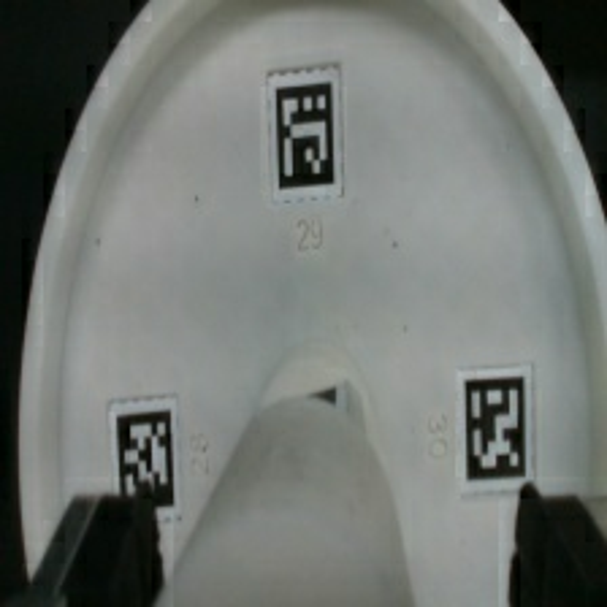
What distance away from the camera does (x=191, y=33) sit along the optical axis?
142mm

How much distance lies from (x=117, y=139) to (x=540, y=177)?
0.14 m

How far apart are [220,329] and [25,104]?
86mm

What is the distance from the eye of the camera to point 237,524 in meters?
0.06

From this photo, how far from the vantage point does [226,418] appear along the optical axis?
153 mm

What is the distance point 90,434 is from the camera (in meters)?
0.15

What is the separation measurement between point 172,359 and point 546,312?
0.13 meters

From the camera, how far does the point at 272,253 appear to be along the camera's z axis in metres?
0.15

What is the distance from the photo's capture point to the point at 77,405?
6.00 inches

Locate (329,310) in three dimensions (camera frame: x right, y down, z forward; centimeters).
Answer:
(0.8, 0.2, 15.1)

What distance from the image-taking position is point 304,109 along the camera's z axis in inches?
5.85

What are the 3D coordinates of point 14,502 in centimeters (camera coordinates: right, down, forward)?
(-11.2, 4.4, 16.3)

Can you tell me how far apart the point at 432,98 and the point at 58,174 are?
5.33 inches

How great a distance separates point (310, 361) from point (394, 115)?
0.06 m

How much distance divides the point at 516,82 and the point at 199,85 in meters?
0.11

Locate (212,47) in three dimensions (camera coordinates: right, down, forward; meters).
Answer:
(-0.032, -0.048, 0.146)

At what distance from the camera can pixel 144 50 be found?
13.8 cm

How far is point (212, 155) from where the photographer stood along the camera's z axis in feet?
0.49
